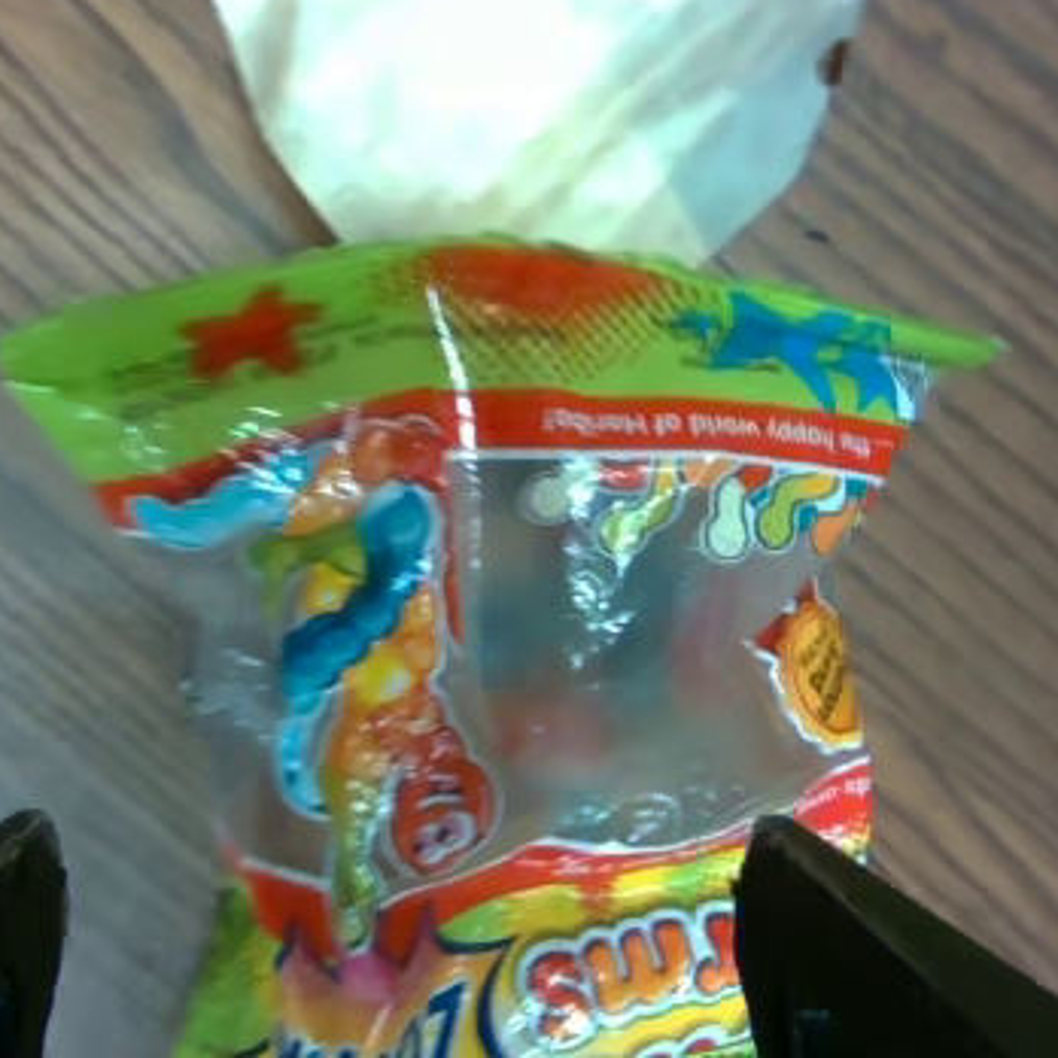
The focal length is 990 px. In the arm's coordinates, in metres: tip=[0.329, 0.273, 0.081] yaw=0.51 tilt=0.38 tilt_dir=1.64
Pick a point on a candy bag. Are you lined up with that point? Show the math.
Candy bag: at (494, 633)
Going straight down, the gripper lands at: (348, 740)
Offset right in the picture ~ 0.020 m
Offset up in the picture ~ 0.014 m
Picture right, in the arm's axes = (cos(yaw), sin(yaw)) = (cos(0.51), sin(0.51)) = (0.873, 0.488)
Picture up, in the arm's axes = (-sin(yaw), cos(yaw)) = (-0.488, 0.873)
Move = offset right * picture right + offset up * picture up = 0.020 * (0.873, 0.488) + 0.014 * (-0.488, 0.873) = (0.011, 0.022) m
New position = tip + move = (0.329, 0.273) + (0.011, 0.022) = (0.340, 0.295) m
Length of the move = sqrt(0.011**2 + 0.022**2) = 0.025 m
Lined up (within 0.02 m)? 0.025 >= 0.02, so no
